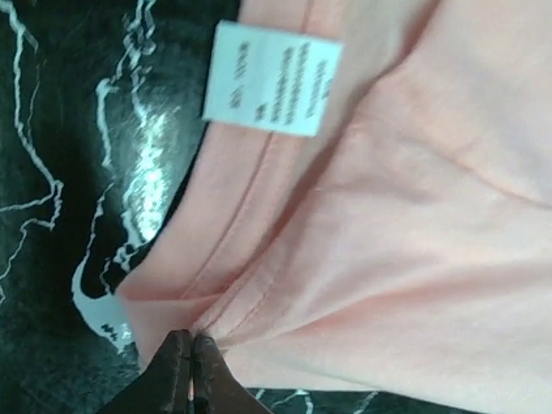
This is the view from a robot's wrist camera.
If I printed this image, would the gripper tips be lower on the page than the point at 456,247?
Yep.

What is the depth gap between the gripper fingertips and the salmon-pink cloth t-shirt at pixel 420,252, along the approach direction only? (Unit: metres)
0.036 metres.

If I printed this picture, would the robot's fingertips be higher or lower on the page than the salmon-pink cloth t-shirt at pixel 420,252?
The robot's fingertips are lower in the picture.

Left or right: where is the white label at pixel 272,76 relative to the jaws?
The white label at pixel 272,76? right.

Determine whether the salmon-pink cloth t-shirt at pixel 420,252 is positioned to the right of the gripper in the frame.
Yep.

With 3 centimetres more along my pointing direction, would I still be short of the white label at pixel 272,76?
Yep.

